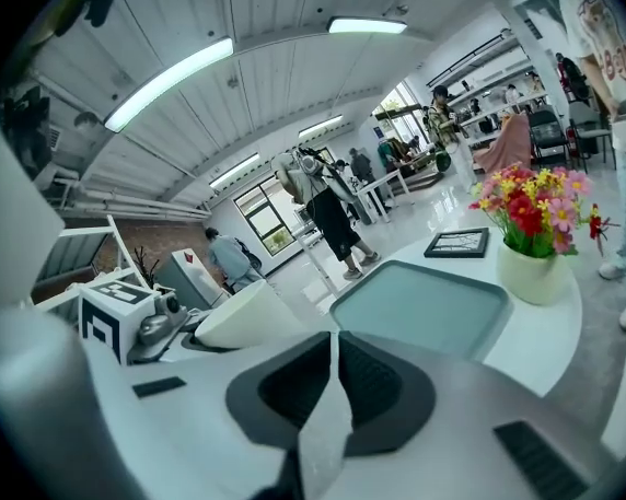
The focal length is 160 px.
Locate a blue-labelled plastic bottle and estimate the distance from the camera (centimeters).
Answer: I'd need a view that shows the blue-labelled plastic bottle, and this one doesn't.
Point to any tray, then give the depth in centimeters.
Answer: <425, 303>, 26 cm
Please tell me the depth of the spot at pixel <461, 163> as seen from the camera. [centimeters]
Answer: 152 cm
